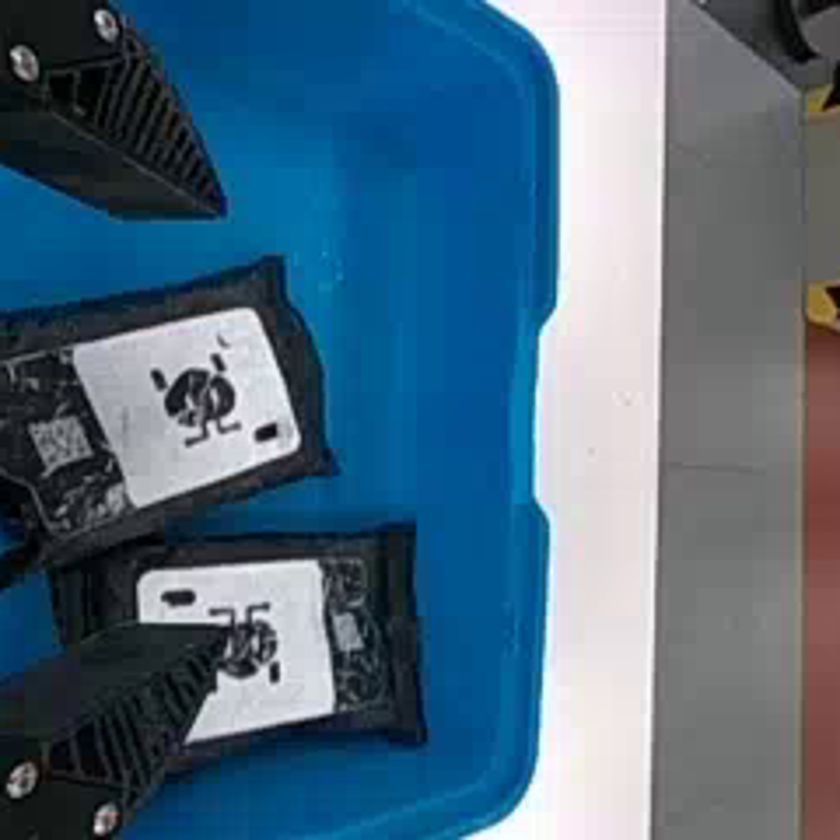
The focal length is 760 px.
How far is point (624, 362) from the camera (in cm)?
47.3
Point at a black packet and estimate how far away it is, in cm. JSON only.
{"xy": [127, 407], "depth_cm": 24.1}
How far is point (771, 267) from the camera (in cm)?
217.2
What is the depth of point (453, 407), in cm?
33.3
